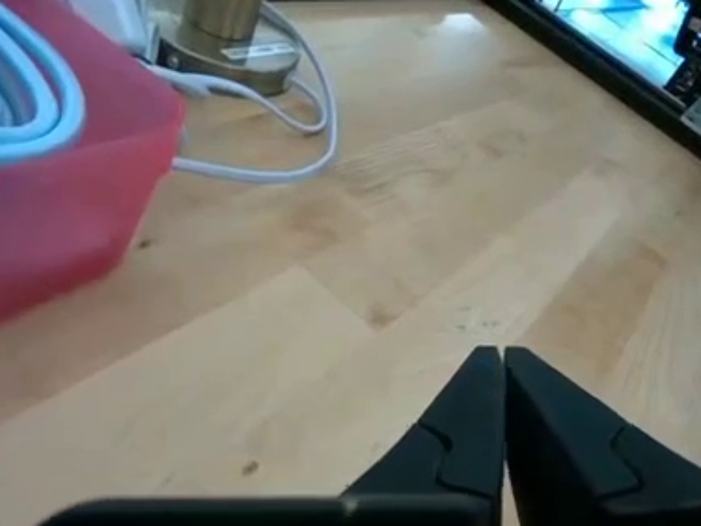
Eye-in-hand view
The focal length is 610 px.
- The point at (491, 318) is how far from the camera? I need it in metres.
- roughly 0.305 metres
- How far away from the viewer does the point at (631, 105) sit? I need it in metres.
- roughly 0.629 metres
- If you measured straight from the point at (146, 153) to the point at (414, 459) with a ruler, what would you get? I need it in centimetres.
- roughly 16.9 centimetres
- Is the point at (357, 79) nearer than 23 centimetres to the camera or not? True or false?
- false
